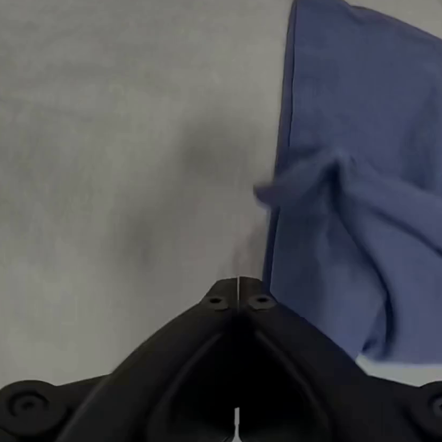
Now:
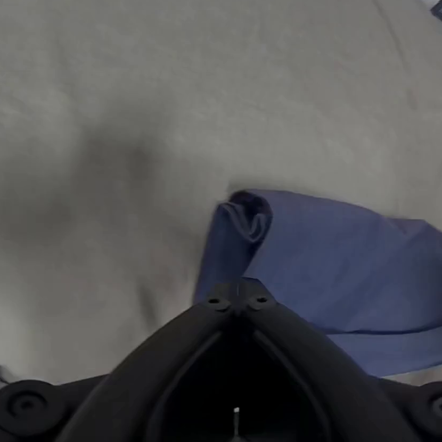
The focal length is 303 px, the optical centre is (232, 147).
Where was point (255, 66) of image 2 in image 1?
hidden
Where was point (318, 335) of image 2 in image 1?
on the gripper
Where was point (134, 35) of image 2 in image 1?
[45, 296]
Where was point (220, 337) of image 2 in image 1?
on the gripper
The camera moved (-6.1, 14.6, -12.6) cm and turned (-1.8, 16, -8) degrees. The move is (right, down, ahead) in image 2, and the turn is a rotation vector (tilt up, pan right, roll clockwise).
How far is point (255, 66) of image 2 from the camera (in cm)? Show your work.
In image 1: hidden, so can't triangulate
Estimated depth: about 26.6 cm
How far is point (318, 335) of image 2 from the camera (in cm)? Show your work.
In image 1: it moves with the camera, so can't triangulate
Estimated depth: about 7.1 cm
